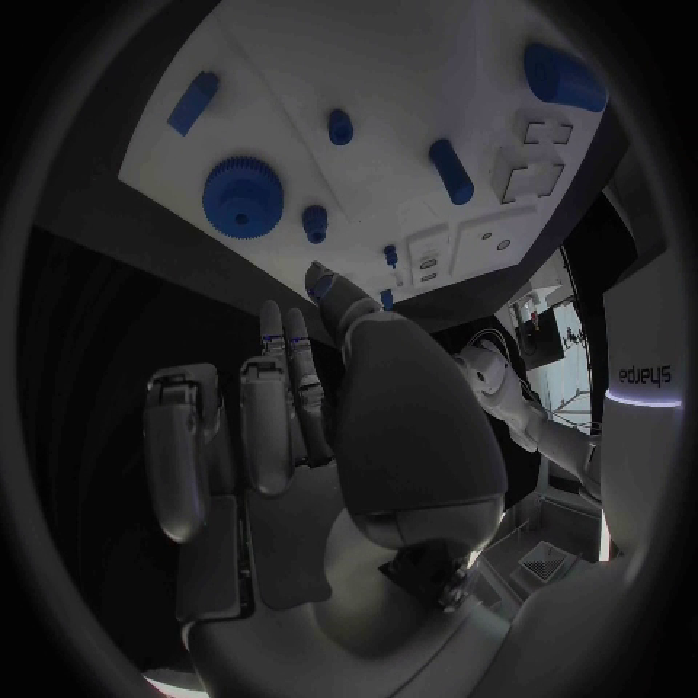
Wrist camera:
(1) What's the distance from my viewpoint to the spot at (484, 243)?
Solution: 8.1 in.
(2) the depth at the spot at (278, 173)?
Solution: 4.4 in.
(3) From the spot at (484, 243), how far is the spot at (293, 170)?
Solution: 9.5 in.
